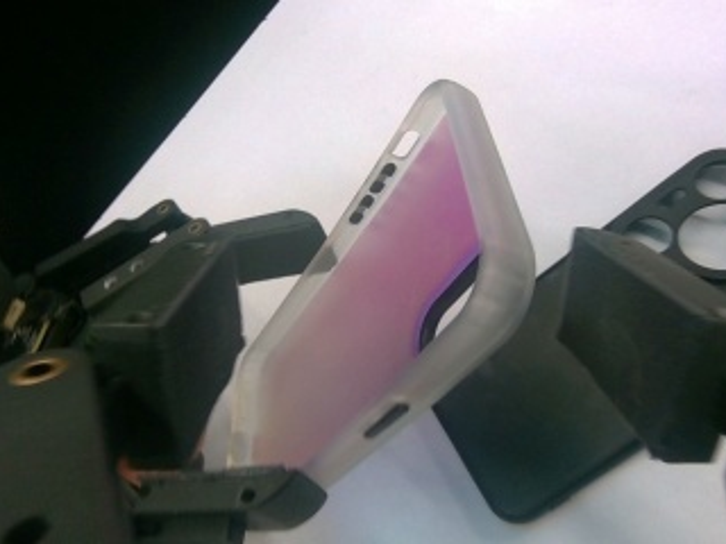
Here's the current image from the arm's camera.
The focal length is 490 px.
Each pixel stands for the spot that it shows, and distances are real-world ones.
What distance is there between point (661, 71) and point (262, 53)? Round it. Tell me briefly. -> Just about 14 inches.
Which is farther from the spot the photo was taken from, point (561, 200) or point (518, 354)? Answer in a sentence. -> Point (561, 200) is deeper.
Need depth of point (579, 440) from the camera. Round it. Answer in a sentence. -> I'd say 7 inches.
closest to cam between point (71, 295) and point (661, 71)? Tell me briefly. -> Point (71, 295), I think.
How far does the camera sit from point (525, 150)? Round it. Answer in a sentence. -> Its depth is about 10 inches.
Find the distance between point (262, 53) and the camera. Round it. Tell me briefly. -> Approximately 18 inches.
